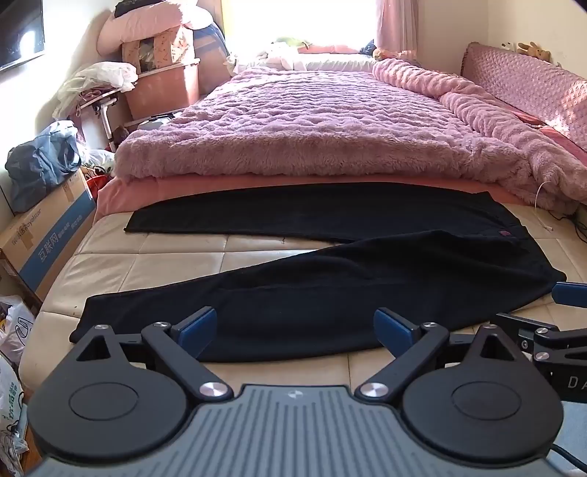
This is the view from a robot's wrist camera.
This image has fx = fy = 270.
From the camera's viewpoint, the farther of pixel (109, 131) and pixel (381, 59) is pixel (381, 59).
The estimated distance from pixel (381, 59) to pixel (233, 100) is 4.8 ft.
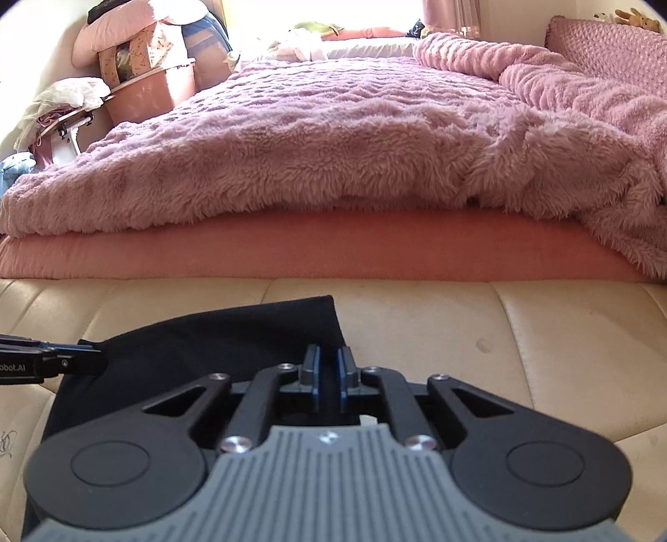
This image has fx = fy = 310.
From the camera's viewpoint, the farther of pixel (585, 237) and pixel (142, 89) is pixel (142, 89).
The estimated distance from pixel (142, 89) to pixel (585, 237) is 6.6 ft.
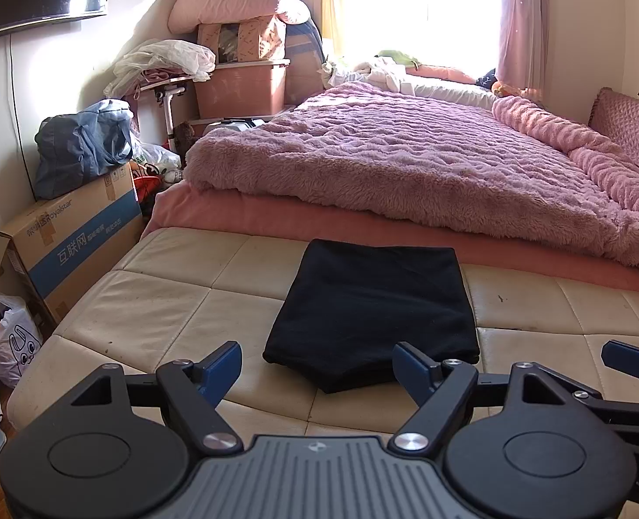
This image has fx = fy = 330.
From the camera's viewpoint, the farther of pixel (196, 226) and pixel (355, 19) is pixel (355, 19).
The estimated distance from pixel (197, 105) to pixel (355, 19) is 4.3 ft.
